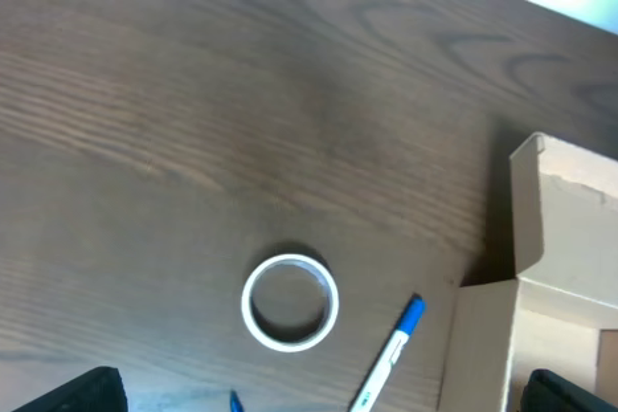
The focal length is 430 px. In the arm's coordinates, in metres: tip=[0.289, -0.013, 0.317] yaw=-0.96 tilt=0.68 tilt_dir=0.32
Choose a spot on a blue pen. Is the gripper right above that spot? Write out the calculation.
Blue pen: at (376, 379)
Going straight down, the gripper lands at: (236, 338)
Gap right in the image: about 0.136 m
Gap up in the image: about -0.038 m
Image right, in the arm's axes = (cos(yaw), sin(yaw)) = (cos(-0.96), sin(-0.96)) = (0.574, -0.819)
Image up, in the arm's axes = (-sin(yaw), cos(yaw)) = (0.819, 0.574)
Move = gap right * image right + gap up * image up = 0.136 * (0.574, -0.819) + (-0.038) * (0.819, 0.574) = (0.047, -0.133) m
Goal = tip + move = (0.289, -0.013) + (0.047, -0.133) = (0.336, -0.146) m
Length of the move = sqrt(0.047^2 + (-0.133)^2) = 0.141 m
Lined up (within 0.02 m)? 0.141 >= 0.02, so no
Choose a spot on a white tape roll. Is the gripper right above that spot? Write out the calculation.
White tape roll: at (282, 260)
Going straight down, the gripper lands at: (236, 338)
Gap right in the image: about 0.039 m
Gap up in the image: about 0.075 m
Image right, in the arm's axes = (cos(yaw), sin(yaw)) = (cos(-0.96), sin(-0.96)) = (0.574, -0.819)
Image up, in the arm's axes = (-sin(yaw), cos(yaw)) = (0.819, 0.574)
Move = gap right * image right + gap up * image up = 0.039 * (0.574, -0.819) + 0.075 * (0.819, 0.574) = (0.084, 0.011) m
Goal = tip + move = (0.289, -0.013) + (0.084, 0.011) = (0.373, -0.002) m
Length of the move = sqrt(0.084^2 + 0.011^2) = 0.085 m
Lined up (within 0.02 m)? 0.085 >= 0.02, so no
